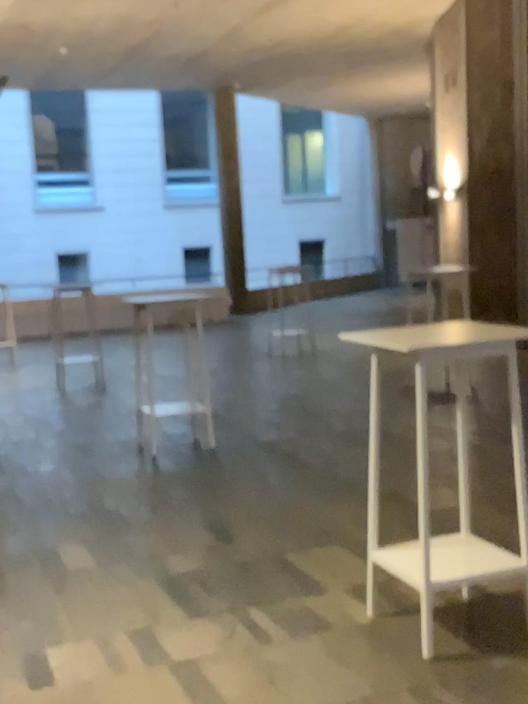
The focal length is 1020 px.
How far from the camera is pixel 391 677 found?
360 centimetres

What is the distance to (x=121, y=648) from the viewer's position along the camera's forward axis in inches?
156

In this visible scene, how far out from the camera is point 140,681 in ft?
12.0

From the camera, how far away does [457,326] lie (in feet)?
13.1

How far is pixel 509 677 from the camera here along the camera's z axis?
3539 mm
